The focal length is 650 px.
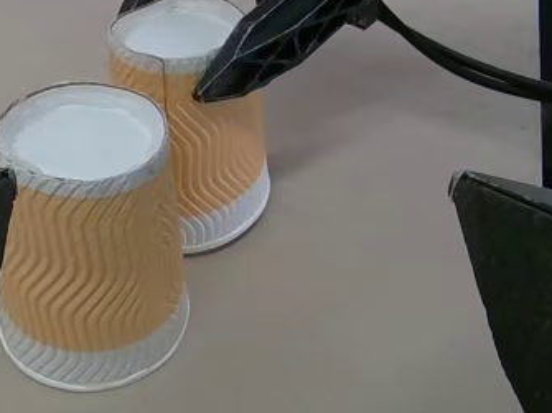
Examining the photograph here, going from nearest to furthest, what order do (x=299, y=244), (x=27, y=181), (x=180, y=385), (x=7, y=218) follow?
(x=7, y=218) → (x=27, y=181) → (x=180, y=385) → (x=299, y=244)

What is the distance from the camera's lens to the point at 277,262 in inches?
10.87

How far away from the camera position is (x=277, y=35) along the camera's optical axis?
228mm

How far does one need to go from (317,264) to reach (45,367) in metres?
0.116

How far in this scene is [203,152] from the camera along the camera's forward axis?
9.73 inches

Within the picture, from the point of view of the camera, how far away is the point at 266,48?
0.232 meters

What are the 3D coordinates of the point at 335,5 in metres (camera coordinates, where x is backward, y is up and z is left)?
(-0.242, 0.075, -0.022)

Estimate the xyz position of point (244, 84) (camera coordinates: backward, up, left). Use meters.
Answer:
(-0.235, 0.044, 0.011)

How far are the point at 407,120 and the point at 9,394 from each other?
9.54 inches

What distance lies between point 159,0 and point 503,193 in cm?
19.2

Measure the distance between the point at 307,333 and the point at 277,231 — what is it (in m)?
0.053

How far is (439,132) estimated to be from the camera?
1.170 ft

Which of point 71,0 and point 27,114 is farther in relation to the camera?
point 71,0

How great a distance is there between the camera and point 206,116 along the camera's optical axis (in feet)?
0.782

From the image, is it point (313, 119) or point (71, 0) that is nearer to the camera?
point (313, 119)

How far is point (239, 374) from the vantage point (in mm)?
236

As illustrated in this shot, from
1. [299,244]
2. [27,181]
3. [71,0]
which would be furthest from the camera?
[71,0]

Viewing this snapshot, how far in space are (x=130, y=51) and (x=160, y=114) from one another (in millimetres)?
40

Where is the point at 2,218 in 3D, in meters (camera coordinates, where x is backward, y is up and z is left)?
(-0.092, -0.002, 0.040)

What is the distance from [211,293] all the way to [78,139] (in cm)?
9.4

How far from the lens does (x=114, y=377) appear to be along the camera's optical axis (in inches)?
8.81

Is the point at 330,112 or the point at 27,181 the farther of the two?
the point at 330,112

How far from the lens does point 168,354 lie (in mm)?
237
